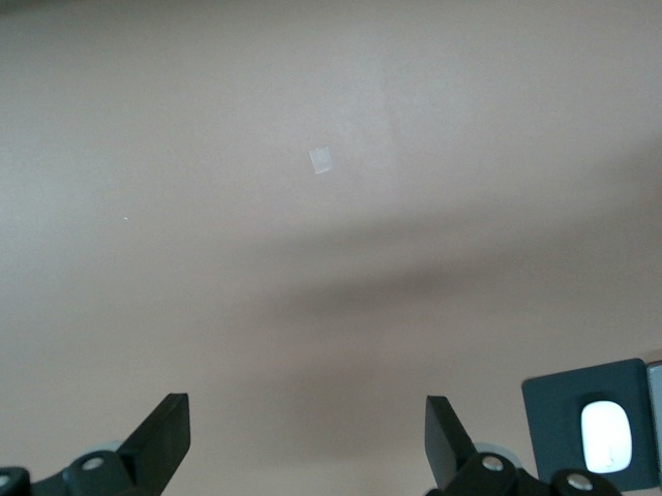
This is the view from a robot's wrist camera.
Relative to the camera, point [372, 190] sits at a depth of 0.515 m.
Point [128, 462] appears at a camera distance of 0.114 m.
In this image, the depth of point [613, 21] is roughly 0.451 m.
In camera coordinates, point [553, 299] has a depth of 0.528 m.
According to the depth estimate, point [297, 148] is 0.510 m from the camera.
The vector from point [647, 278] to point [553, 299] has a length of 0.117 m.
